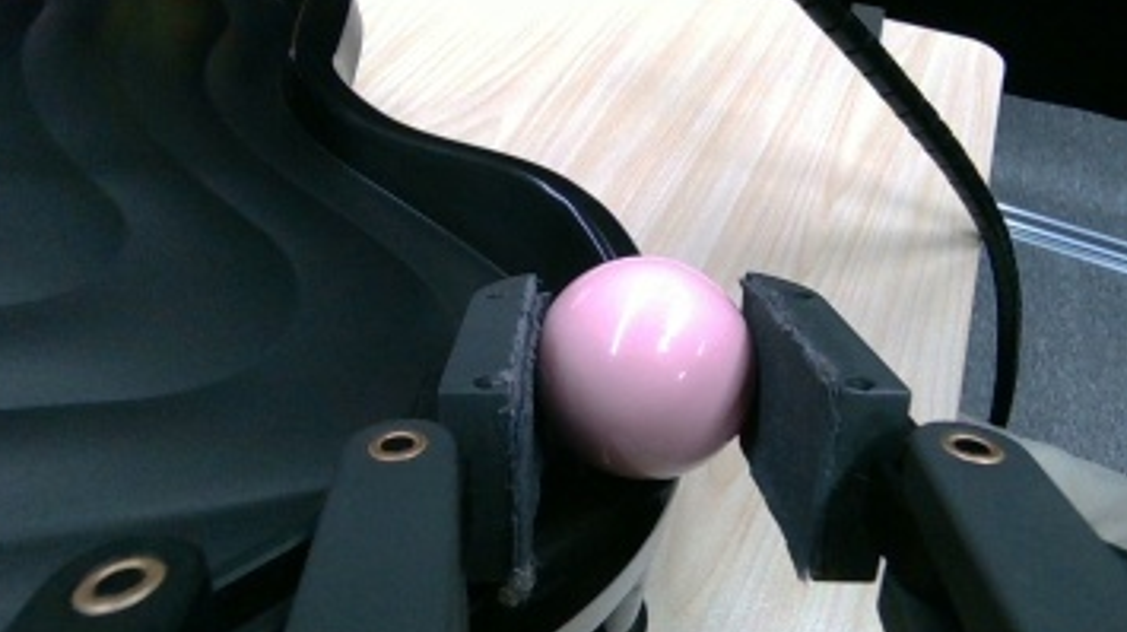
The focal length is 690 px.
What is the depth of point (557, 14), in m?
0.436
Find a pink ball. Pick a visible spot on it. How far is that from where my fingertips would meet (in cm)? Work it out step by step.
Where the fingertips would meet: pixel (639, 332), depth: about 11.4 cm
Pink ball: pixel (642, 344), depth: about 8.9 cm
Ahead = object depth - fingertip depth = 8.9 - 11.4 = -2.5 cm
Right of the fingertips: about -0.2 cm
Down from the fingertips: about 0.0 cm
Total distance = sqrt(ahead^2 + right^2 + down^2) = sqrt((-2.5)^2 + (-0.2)^2 + 0.0^2) = 2.5 cm
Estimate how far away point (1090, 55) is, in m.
1.242
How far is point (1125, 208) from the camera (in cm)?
130.5
